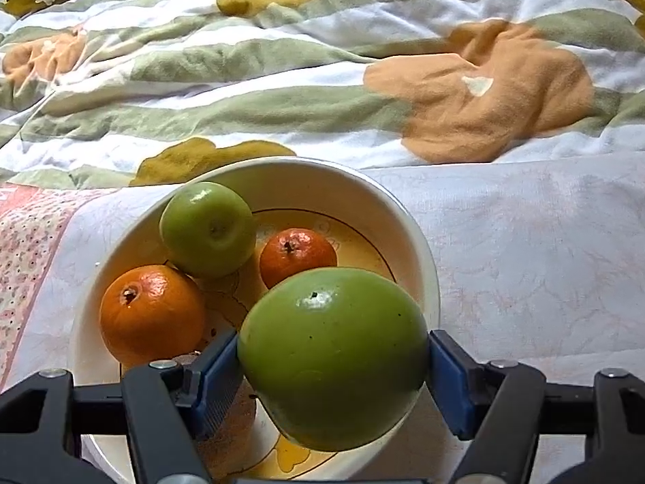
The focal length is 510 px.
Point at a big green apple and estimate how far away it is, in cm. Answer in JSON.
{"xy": [335, 343], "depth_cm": 11.4}
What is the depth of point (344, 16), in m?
0.725
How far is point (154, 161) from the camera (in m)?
0.699
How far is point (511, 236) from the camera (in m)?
0.263
